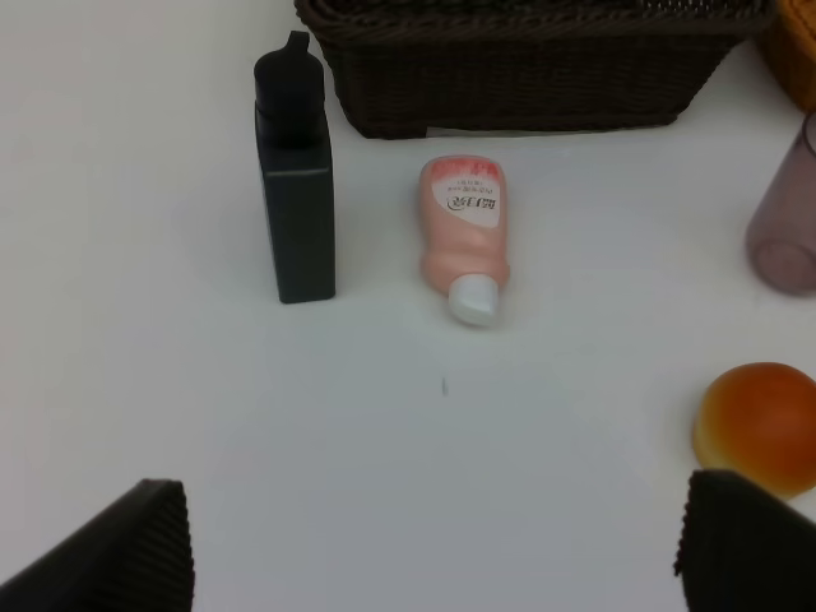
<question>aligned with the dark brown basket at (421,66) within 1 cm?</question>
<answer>no</answer>
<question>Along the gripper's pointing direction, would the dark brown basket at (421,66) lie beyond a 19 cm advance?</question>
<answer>yes</answer>
